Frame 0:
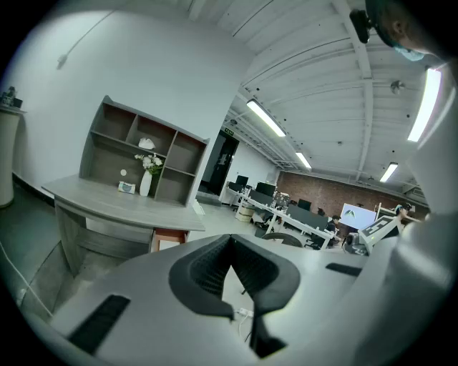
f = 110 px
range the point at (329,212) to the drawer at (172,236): 5.16 m
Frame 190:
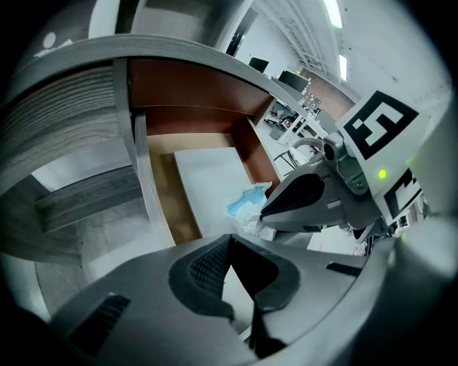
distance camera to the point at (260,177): 0.20 m
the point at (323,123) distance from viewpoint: 1.27 m
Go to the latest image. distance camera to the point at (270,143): 1.89 m
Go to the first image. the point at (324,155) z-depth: 2.83 m
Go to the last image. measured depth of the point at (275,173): 0.18 m
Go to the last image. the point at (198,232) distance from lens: 0.13 m
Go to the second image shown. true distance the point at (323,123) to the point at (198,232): 2.17 m
